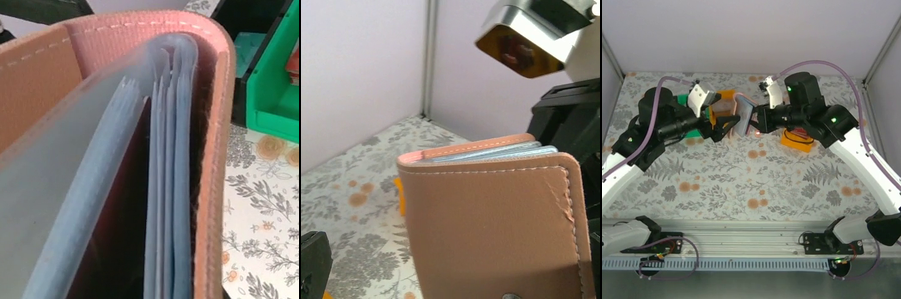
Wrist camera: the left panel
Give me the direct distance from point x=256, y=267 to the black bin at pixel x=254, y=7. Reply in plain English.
Approximately 36.5 cm.
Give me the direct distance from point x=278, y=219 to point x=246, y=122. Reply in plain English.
Approximately 13.4 cm.
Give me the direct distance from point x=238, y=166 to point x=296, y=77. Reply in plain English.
Approximately 14.3 cm.
